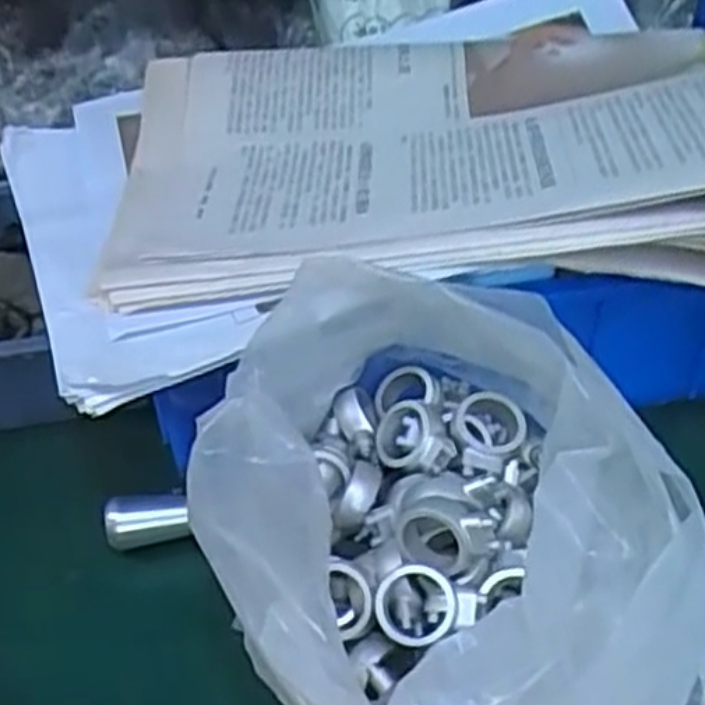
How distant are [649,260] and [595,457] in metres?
0.12

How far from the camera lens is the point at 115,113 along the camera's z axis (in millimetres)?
541

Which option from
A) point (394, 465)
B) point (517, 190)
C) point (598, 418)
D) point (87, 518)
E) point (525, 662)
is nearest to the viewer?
point (525, 662)

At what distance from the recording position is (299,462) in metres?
0.29

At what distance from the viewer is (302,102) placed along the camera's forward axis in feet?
1.59

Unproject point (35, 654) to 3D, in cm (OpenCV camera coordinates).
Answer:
(-12.7, 12.0, 38.2)

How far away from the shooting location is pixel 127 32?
2.42 m

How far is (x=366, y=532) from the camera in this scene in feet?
1.12

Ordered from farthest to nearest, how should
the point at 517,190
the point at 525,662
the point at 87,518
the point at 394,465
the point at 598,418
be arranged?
the point at 87,518 > the point at 517,190 > the point at 394,465 > the point at 598,418 > the point at 525,662

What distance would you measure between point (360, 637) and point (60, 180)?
297 mm

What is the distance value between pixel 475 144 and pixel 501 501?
0.18 m

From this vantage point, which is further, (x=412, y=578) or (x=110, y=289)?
(x=110, y=289)

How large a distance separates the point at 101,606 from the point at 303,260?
16.6cm

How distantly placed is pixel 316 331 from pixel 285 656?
131 millimetres

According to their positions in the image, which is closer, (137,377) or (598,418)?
(598,418)

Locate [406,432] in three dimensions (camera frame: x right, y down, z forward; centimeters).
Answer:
(2.0, 2.9, 35.8)

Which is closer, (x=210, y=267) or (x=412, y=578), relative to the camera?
(x=412, y=578)

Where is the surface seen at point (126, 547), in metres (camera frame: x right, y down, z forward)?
(-0.095, 0.082, 0.406)

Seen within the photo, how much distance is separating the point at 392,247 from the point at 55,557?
0.656 ft

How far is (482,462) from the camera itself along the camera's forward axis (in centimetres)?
33.7

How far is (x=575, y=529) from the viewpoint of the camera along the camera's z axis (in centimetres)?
29.1

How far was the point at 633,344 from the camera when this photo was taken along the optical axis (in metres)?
0.43

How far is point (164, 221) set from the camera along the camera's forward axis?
0.43m
